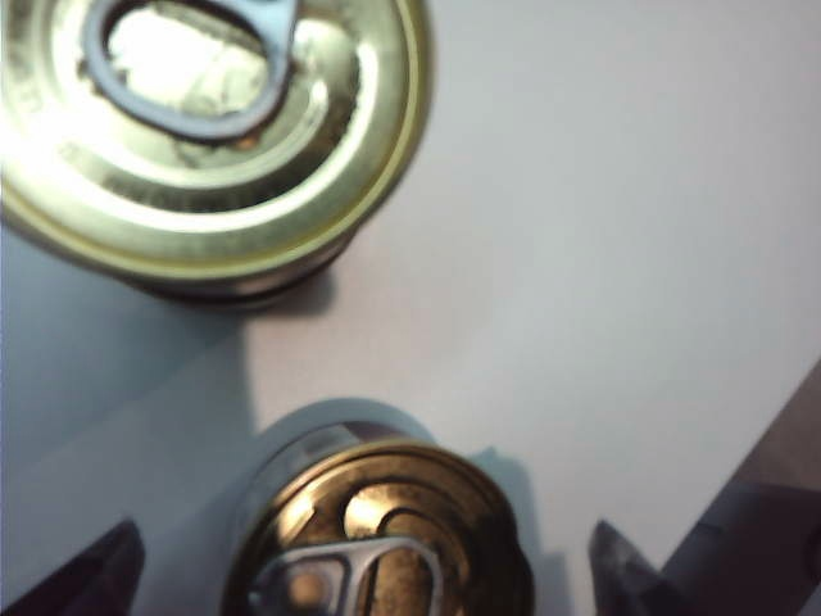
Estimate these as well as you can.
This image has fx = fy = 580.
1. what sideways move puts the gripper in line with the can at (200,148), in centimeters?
left: 1.5 cm
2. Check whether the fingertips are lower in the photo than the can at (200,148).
yes
